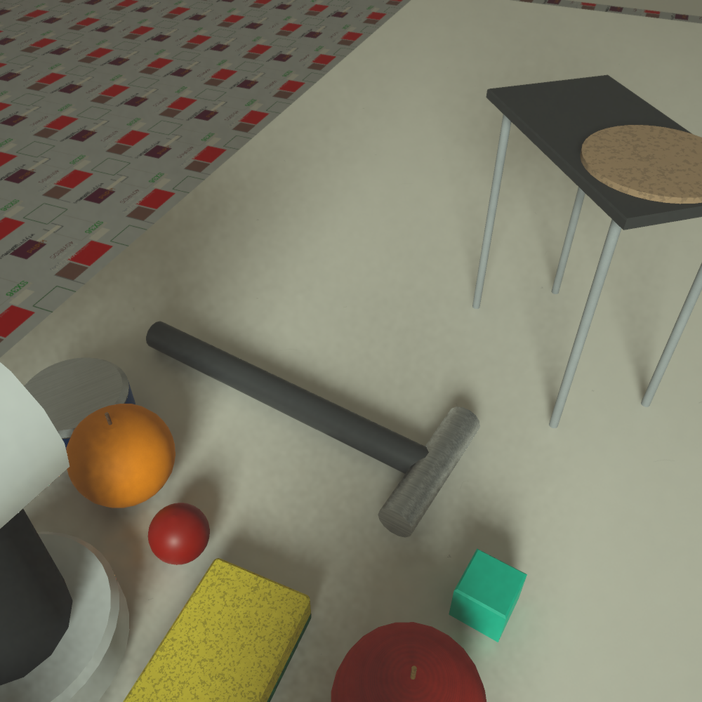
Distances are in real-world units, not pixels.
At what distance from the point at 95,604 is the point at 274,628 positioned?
10.7 cm

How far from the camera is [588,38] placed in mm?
1195

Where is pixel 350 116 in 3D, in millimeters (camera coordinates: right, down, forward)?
(-1, -331, 961)

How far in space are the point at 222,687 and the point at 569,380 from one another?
0.31 metres

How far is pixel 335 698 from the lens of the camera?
1.128ft

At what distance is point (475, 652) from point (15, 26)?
4.23 meters

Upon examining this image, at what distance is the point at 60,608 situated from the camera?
379 mm

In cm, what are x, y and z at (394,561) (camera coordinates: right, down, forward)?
(2.9, 14.2, 45.8)

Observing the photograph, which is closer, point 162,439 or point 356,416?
point 162,439

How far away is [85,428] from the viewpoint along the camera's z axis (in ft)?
1.50

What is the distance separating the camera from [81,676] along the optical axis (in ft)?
1.21

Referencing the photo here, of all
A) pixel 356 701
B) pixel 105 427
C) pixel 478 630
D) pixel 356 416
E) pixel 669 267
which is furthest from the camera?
pixel 669 267

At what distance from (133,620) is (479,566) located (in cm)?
21.9

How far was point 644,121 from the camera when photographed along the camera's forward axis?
483 millimetres

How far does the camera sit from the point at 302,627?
16.24 inches

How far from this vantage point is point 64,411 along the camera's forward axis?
1.668 feet

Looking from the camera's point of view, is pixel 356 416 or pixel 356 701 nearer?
pixel 356 701
